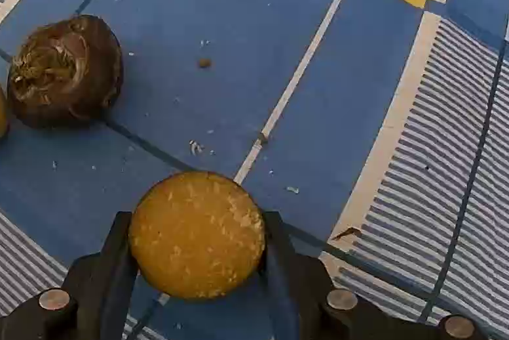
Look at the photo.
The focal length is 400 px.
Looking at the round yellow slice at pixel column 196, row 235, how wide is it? Approximately 3.6 cm.
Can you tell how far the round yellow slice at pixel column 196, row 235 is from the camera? It's 10.0 cm away.
